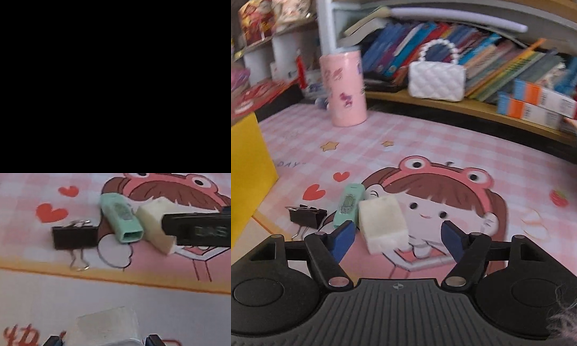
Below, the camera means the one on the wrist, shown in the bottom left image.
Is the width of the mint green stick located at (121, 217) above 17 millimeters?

Yes.

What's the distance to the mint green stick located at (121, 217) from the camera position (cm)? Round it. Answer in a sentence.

From where the picture was taken, the mint green stick located at (121, 217) is about 30 centimeters away.

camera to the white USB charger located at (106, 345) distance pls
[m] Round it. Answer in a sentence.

The white USB charger located at (106, 345) appears at a camera distance of 0.12 meters.

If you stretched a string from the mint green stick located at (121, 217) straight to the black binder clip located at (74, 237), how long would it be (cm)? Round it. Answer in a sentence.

Going straight from the mint green stick located at (121, 217) to the black binder clip located at (74, 237) covers 5 centimeters.

